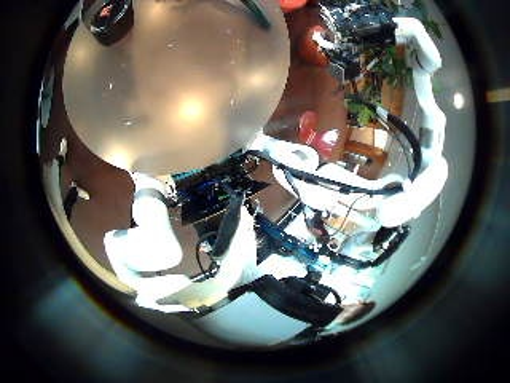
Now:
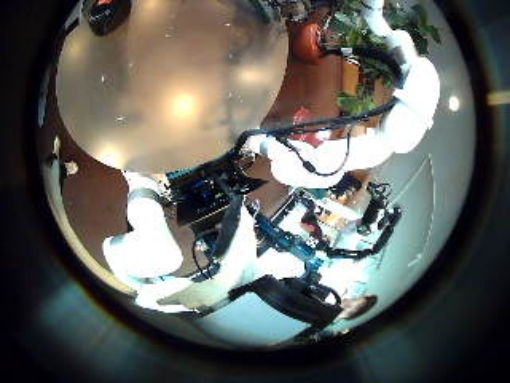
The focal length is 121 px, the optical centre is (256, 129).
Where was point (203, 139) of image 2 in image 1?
[207, 142]
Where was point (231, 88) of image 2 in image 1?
[234, 94]
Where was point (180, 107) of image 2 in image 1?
[186, 112]
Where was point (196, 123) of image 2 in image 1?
[201, 127]
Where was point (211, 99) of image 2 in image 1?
[214, 104]
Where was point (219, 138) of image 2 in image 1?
[224, 139]
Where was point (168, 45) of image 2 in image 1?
[172, 54]
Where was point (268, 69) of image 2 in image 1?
[270, 74]
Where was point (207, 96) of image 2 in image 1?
[211, 101]
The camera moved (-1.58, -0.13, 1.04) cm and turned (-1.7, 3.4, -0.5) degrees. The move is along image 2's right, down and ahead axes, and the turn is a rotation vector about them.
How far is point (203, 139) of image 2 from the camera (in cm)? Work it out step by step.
In image 1: (207, 142)
Lens distortion: small
Corrected for the turn = (207, 142) rotated by (1.7, -3.4, 0.5) degrees = (198, 138)
Parallax in x = 198 - 203 = -5 px, too small to triangulate
Depth by eye ≈ 34.8 cm
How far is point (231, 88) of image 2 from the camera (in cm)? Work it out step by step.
In image 1: (234, 94)
Lens distortion: small
Corrected for the turn = (234, 94) rotated by (1.7, -3.4, 0.5) degrees = (227, 89)
Parallax in x = 227 - 231 = -4 px, too small to triangulate
Depth by eye ≈ 37.4 cm
